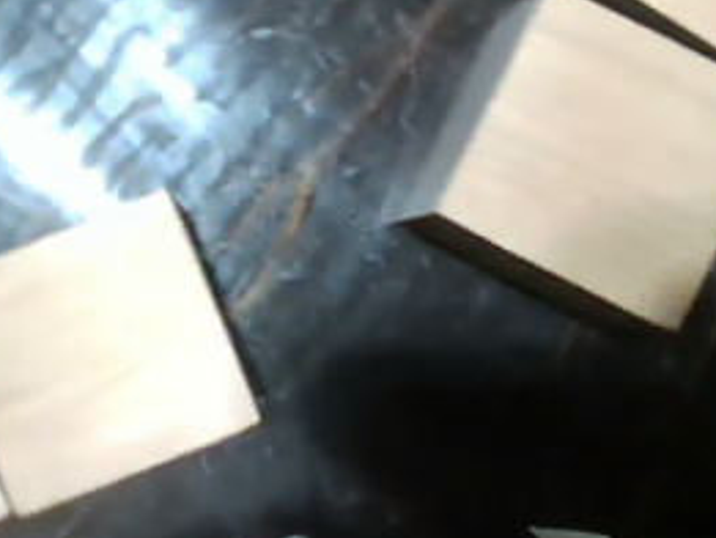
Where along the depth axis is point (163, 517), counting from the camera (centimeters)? 28 centimeters.
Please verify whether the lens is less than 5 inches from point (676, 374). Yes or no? No.
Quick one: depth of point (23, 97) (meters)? 0.27 meters.
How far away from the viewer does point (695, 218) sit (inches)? 10 inches.
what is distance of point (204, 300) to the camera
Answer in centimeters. 23 centimeters.
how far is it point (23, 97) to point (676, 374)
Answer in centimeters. 16 centimeters.
